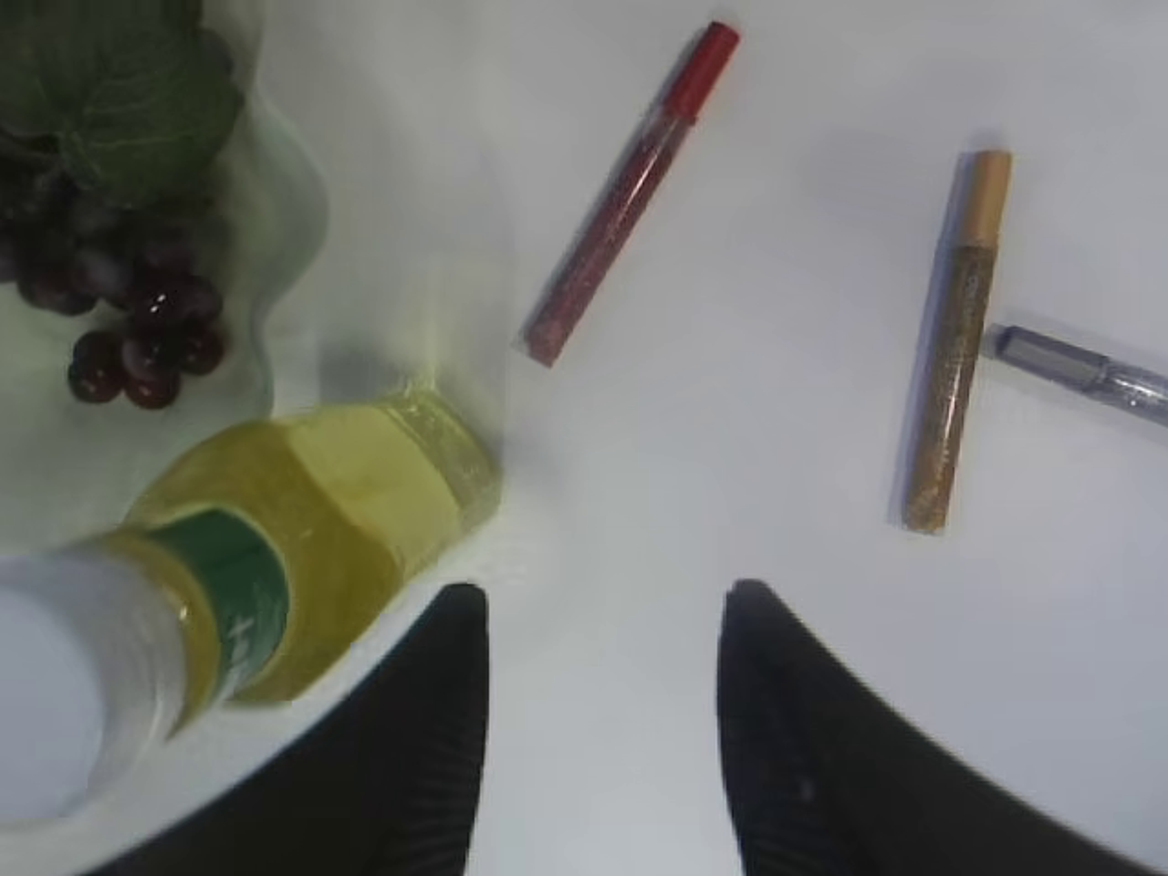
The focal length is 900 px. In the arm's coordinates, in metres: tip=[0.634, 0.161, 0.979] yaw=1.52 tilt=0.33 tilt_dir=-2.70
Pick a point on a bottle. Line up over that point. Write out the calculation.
Bottle: pixel (309, 548)
Going straight down, the gripper lands at: (686, 453)
Gap right in the image ≈ -0.075 m
Gap up in the image ≈ -0.006 m
Image right, in the arm's axes = (cos(yaw), sin(yaw)) = (cos(1.52), sin(1.52)) = (0.051, 0.999)
Image up, in the arm's axes = (-sin(yaw), cos(yaw)) = (-0.999, 0.051)
Move = gap right × image right + gap up × image up = -0.075 × (0.051, 0.999) + (-0.006) × (-0.999, 0.051) = (0.002, -0.075) m
Target = tip + move = (0.634, 0.161) + (0.002, -0.075) = (0.636, 0.086) m
Length of the move = √(0.002² + (-0.075)²) = 0.075 m
Lined up to begin with (within 0.02 m)? 0.075 ≥ 0.02, so no
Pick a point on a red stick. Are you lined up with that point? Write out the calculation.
Red stick: pixel (628, 181)
Going straight down, the gripper lands at: (686, 453)
Gap right in the image ≈ -0.021 m
Gap up in the image ≈ 0.096 m
Image right, in the arm's axes = (cos(yaw), sin(yaw)) = (cos(1.52), sin(1.52)) = (0.051, 0.999)
Image up, in the arm's axes = (-sin(yaw), cos(yaw)) = (-0.999, 0.051)
Move = gap right × image right + gap up × image up = -0.021 × (0.051, 0.999) + 0.096 × (-0.999, 0.051) = (-0.097, -0.016) m
Target = tip + move = (0.634, 0.161) + (-0.097, -0.016) = (0.537, 0.145) m
Length of the move = √((-0.097)² + (-0.016)²) = 0.098 m
Lined up (within 0.02 m)? 0.098 ≥ 0.02, so no
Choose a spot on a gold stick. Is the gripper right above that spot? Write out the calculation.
Gold stick: pixel (959, 347)
Going straight down, the gripper lands at: (686, 453)
Gap right in the image ≈ 0.091 m
Gap up in the image ≈ 0.040 m
Image right, in the arm's axes = (cos(yaw), sin(yaw)) = (cos(1.52), sin(1.52)) = (0.051, 0.999)
Image up, in the arm's axes = (-sin(yaw), cos(yaw)) = (-0.999, 0.051)
Move = gap right × image right + gap up × image up = 0.091 × (0.051, 0.999) + 0.040 × (-0.999, 0.051) = (-0.035, 0.093) m
Target = tip + move = (0.634, 0.161) + (-0.035, 0.093) = (0.599, 0.254) m
Length of the move = √((-0.035)² + 0.093²) = 0.099 m
Lined up (within 0.02 m)? 0.099 ≥ 0.02, so no
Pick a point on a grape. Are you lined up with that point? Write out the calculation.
Grape: pixel (141, 349)
Going straight down, the gripper lands at: (686, 453)
Gap right in the image ≈ -0.182 m
Gap up in the image ≈ 0.036 m
Image right, in the arm's axes = (cos(yaw), sin(yaw)) = (cos(1.52), sin(1.52)) = (0.051, 0.999)
Image up, in the arm's axes = (-sin(yaw), cos(yaw)) = (-0.999, 0.051)
Move = gap right × image right + gap up × image up = -0.182 × (0.051, 0.999) + 0.036 × (-0.999, 0.051) = (-0.045, -0.180) m
Target = tip + move = (0.634, 0.161) + (-0.045, -0.180) = (0.589, -0.019) m
Length of the move = √((-0.045)² + (-0.180)²) = 0.186 m
Lined up (within 0.02 m)? 0.186 ≥ 0.02, so no
